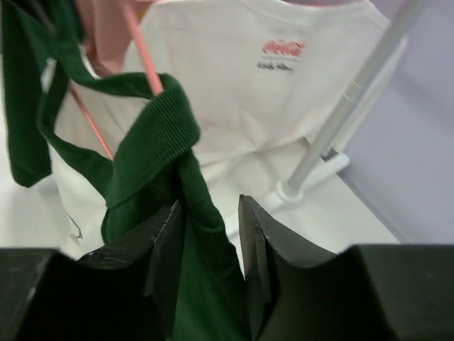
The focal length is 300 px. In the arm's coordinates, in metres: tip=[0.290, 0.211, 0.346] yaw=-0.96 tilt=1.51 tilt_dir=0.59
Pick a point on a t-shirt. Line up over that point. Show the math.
T-shirt: at (153, 171)
Where the gripper would land: (160, 318)
Offset right in the picture ≈ -0.030 m
Offset up in the picture ≈ 0.000 m
Picture right, in the arm's axes = (cos(yaw), sin(yaw)) = (cos(-0.96), sin(-0.96)) = (0.574, -0.819)
Picture up, in the arm's axes = (-sin(yaw), cos(yaw)) = (0.819, 0.574)
Move = offset right · picture right + offset up · picture up = -0.030 · (0.574, -0.819) + 0.000 · (0.819, 0.574) = (-0.017, 0.025) m
New position = tip + move = (0.290, 0.211) + (-0.017, 0.025) = (0.273, 0.236) m
Length of the move = √((-0.017)² + 0.025²) = 0.030 m
Lined up already (within 0.02 m)? 0.030 ≥ 0.02, so no
